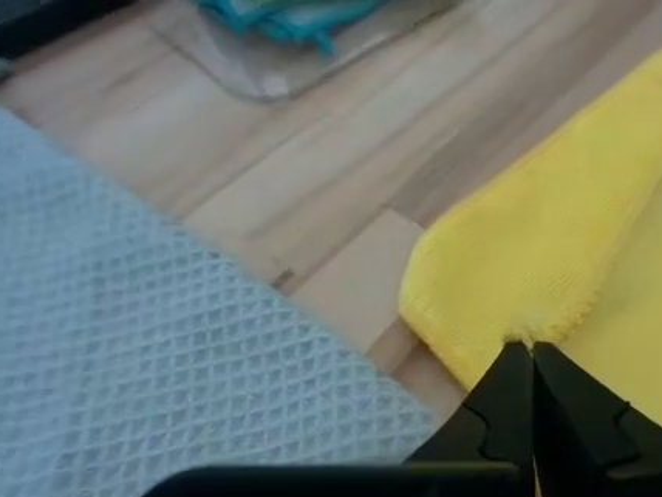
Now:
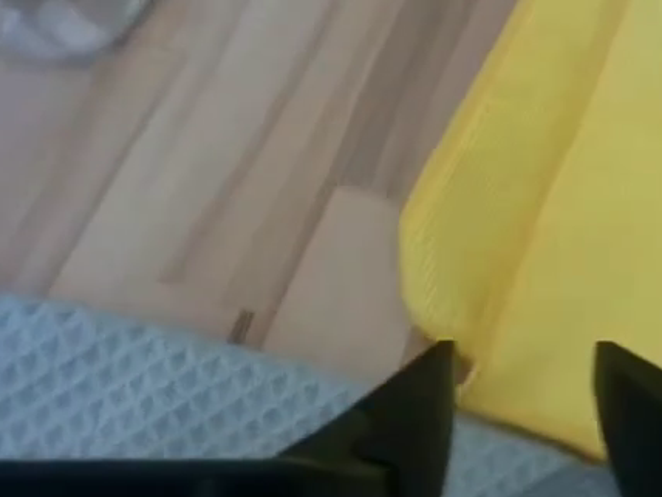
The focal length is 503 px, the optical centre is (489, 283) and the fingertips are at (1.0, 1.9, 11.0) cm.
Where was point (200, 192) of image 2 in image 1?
[296, 191]
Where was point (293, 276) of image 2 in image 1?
[331, 258]
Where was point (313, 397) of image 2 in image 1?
[303, 333]
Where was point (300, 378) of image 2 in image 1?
[300, 318]
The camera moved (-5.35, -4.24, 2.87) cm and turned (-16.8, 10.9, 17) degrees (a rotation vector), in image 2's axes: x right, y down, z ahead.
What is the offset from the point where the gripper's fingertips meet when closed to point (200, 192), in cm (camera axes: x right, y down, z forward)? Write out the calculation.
In image 1: (296, 191)
Lens distortion: small
With the camera's turn undone = (296, 191) rotated by (16.8, -10.9, -17) degrees = (104, 100)
Parallax in x = 104 - 200 = -96 px
Pixels from centre = 104 - 489 = -385 px
Depth = (focal length × move right - pixels from centre × move ahead) / parallax = (503 × (-5.35) - (-385) × 2.87) / (-96) = (-2691.05 - (-1104.95)) / (-96) = -1586.1 / (-96) = 16.5 cm
Right of the camera ≈ -9.6 cm
Down from the camera ≈ -3.0 cm
Offset = (right, down, depth) - fingertips = (-9.6, -3.0, 16.5) - (1.0, 1.9, 11.0) = (-10.6, -4.9, 5.5) cm
Between the fingers? no
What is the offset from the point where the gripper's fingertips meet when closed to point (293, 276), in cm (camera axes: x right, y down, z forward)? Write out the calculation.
In image 1: (331, 258)
Lens distortion: small
With the camera's turn undone = (331, 258) rotated by (16.8, -10.9, -17) degrees = (184, 167)
Parallax in x = 184 - 293 = -109 px
Pixels from centre = 184 - 489 = -305 px
Depth = (focal length × move right - pixels from centre × move ahead) / parallax = (503 × (-5.35) - (-305) × 2.87) / (-109) = (-2691.05 - (-875.35)) / (-109) = -1815.7 / (-109) = 16.7 cm
Right of the camera = (x - centre x) × depth / focal length = (293 - 489) × 16.7 / 503 = -6.5 cm
Down from the camera = (y - centre y) × depth / focal length = (276 - 283) × 16.7 / 503 = -0.2 cm
Offset = (right, down, depth) - fingertips = (-6.5, -0.2, 16.7) - (1.0, 1.9, 11.0) = (-7.5, -2.1, 5.7) cm
Between the fingers? no
